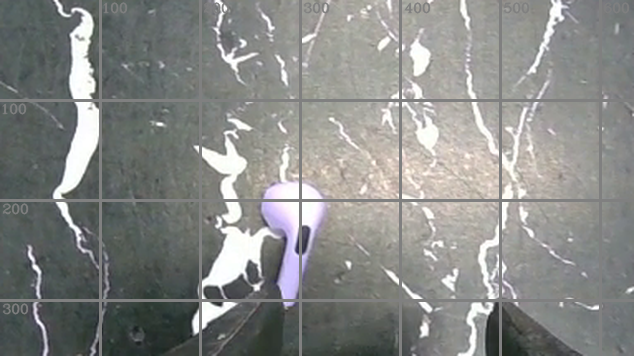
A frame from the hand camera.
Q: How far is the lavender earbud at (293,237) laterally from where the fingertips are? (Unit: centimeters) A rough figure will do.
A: Left 2 cm.
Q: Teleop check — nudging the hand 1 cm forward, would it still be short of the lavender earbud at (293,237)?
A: Yes.
